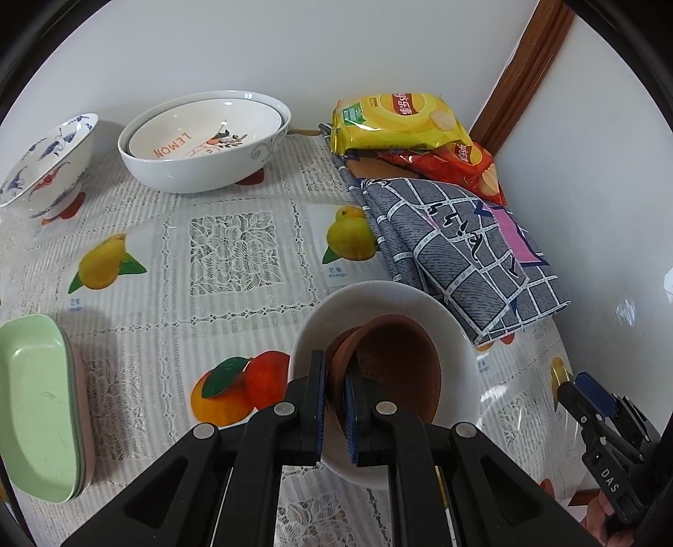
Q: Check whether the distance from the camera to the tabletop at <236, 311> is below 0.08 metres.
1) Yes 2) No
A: 2
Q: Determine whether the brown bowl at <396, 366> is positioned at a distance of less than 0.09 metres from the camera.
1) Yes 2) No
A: 2
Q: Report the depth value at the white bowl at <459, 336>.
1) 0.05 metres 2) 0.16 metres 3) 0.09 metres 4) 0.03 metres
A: 2
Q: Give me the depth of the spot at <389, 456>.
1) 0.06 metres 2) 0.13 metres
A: 1
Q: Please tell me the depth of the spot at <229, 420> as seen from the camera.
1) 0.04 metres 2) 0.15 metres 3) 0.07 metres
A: 2
